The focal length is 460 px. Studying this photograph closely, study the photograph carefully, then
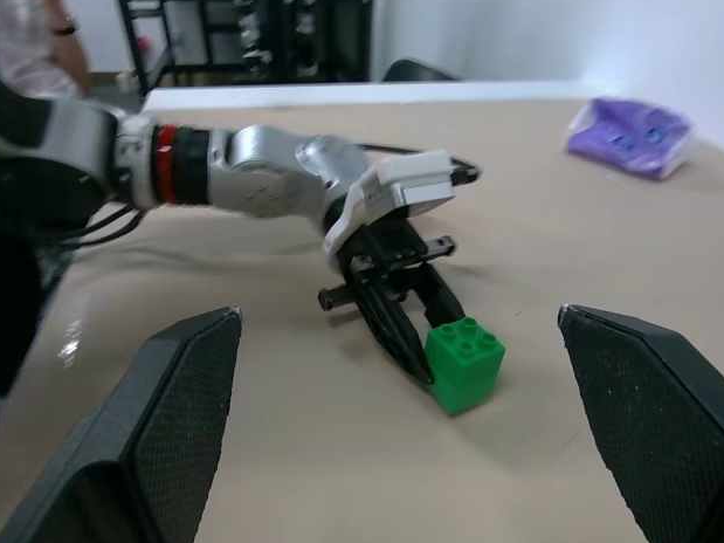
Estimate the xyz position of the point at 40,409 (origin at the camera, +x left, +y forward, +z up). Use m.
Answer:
(0.178, 0.253, -0.076)

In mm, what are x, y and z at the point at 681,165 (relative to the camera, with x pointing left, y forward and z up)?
(-404, 587, 134)

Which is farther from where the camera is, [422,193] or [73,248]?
[73,248]

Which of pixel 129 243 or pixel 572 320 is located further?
pixel 129 243

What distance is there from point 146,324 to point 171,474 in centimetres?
27.2

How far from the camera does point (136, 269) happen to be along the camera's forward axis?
1.170ft

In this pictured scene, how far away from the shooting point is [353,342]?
0.998 ft

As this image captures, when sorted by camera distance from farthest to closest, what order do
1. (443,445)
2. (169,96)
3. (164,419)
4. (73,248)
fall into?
(169,96) → (73,248) → (443,445) → (164,419)

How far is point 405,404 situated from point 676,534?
20.3 centimetres

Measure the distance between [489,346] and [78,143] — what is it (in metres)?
0.27

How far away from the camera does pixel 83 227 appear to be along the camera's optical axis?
1.034 feet

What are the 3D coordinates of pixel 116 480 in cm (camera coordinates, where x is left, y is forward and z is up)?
(3.0, 5.6, -2.6)

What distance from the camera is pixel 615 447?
0.08 meters

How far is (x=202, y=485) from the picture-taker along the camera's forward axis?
0.250ft

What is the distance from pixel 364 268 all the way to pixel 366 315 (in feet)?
0.10

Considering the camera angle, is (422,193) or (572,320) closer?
(572,320)

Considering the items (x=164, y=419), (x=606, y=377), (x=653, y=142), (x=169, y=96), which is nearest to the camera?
(x=164, y=419)

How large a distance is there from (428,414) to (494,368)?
4.5 cm

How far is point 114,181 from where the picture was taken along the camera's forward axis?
29.7 cm

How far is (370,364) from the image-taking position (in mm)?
289

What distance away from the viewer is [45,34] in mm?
995

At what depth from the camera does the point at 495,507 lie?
0.715ft

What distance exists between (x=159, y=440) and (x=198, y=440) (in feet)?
0.04
